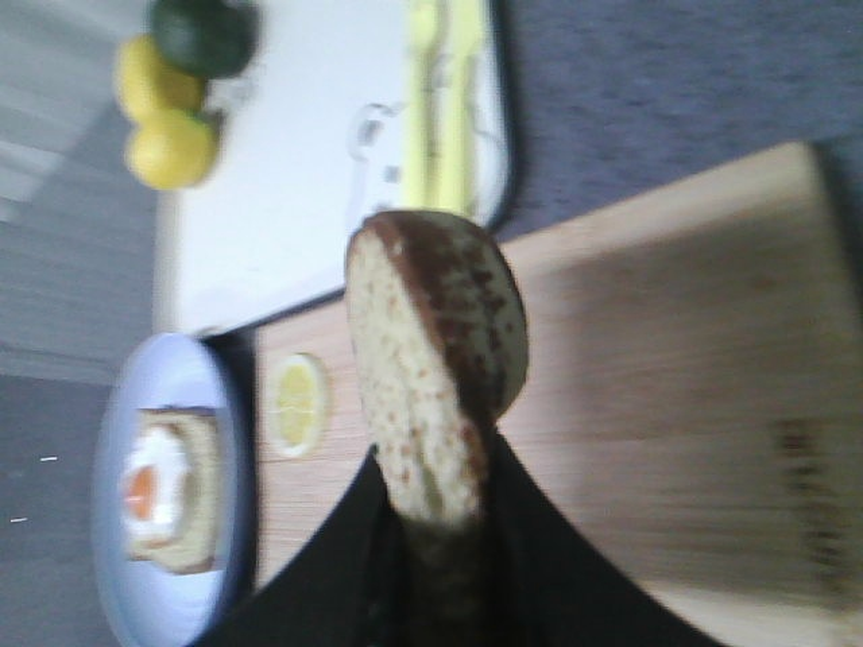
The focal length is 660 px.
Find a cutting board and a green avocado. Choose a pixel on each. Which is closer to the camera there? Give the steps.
Cutting board: pixel (684, 418), depth ≈ 21.8 cm
Green avocado: pixel (205, 37), depth ≈ 50.2 cm
Comparison: 21.8 < 50.2
Answer: cutting board
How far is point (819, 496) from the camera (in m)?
0.187
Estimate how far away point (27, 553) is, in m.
0.702
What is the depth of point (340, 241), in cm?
40.4
